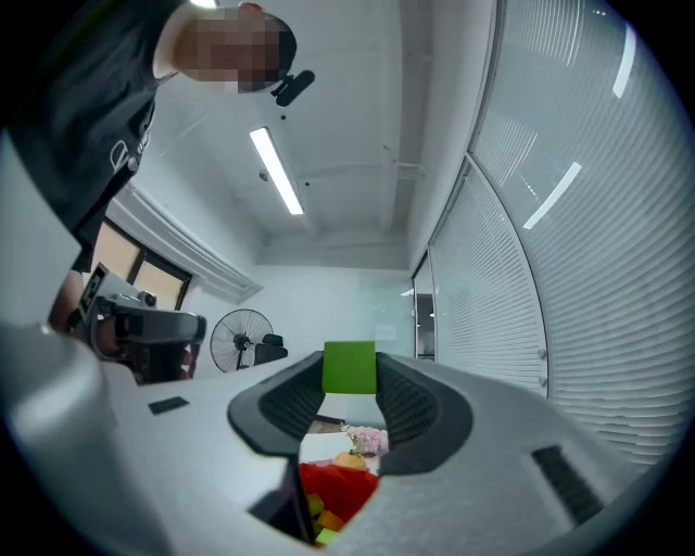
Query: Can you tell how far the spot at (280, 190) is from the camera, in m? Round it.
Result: 1.76 m.
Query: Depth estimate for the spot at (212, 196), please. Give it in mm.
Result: 1941 mm.
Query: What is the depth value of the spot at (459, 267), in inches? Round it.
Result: 42 in.
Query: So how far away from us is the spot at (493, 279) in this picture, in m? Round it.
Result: 0.69 m.
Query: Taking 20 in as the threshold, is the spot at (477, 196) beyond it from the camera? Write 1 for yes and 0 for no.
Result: 1
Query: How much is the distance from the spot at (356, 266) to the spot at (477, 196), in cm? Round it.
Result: 214 cm.
